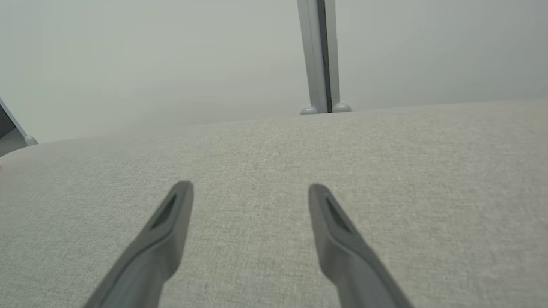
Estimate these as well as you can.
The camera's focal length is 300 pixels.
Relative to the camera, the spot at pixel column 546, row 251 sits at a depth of 165 mm.
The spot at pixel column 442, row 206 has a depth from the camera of 204 mm.
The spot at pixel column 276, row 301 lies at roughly 165 mm from the camera.
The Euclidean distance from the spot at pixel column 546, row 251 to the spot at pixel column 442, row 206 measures 58 mm.
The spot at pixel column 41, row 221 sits 277 mm from the camera.
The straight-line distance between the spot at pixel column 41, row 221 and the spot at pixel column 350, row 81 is 573 mm.
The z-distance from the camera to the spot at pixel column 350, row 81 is 630 mm.
